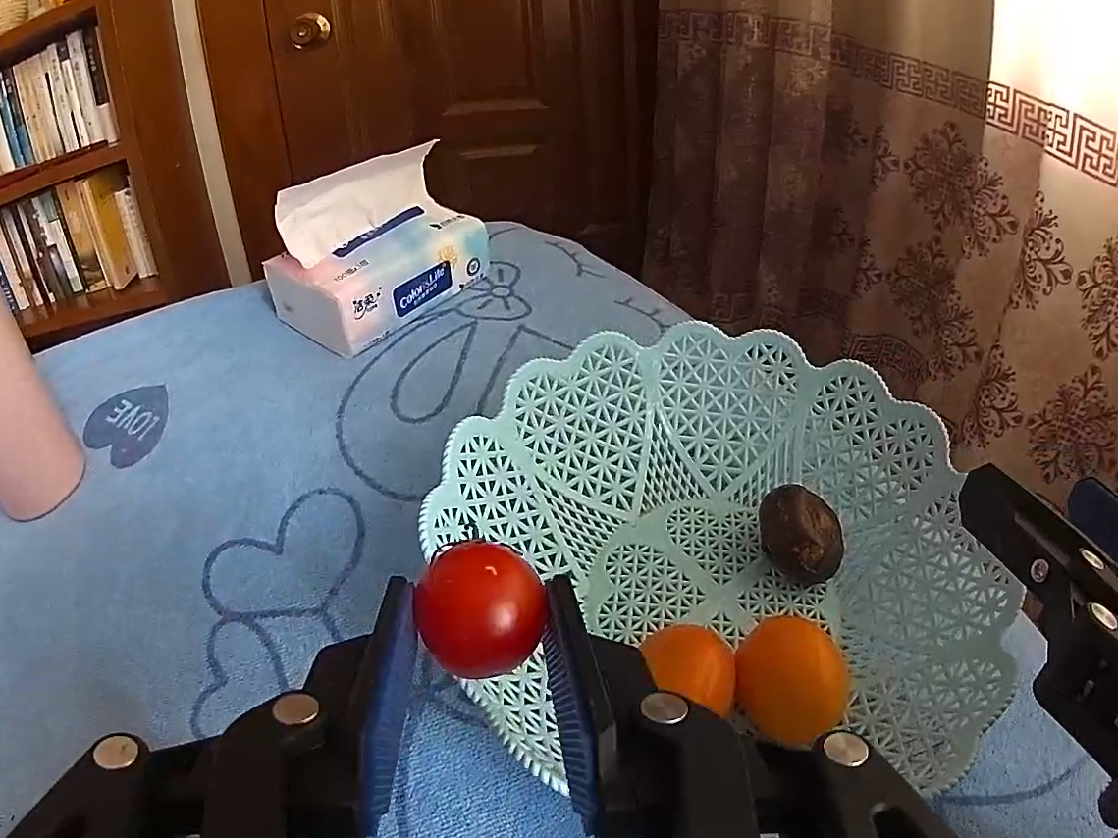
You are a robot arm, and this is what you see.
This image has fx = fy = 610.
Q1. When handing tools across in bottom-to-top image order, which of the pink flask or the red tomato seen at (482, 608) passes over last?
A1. the pink flask

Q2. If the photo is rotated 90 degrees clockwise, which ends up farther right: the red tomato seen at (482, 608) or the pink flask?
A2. the pink flask

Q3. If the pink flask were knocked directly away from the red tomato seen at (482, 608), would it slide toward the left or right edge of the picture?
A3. left

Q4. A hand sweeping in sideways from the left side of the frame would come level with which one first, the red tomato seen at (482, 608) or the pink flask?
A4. the pink flask

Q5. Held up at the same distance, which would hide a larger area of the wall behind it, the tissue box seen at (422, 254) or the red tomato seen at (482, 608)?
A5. the tissue box

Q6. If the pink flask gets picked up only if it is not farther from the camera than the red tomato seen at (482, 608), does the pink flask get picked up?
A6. no

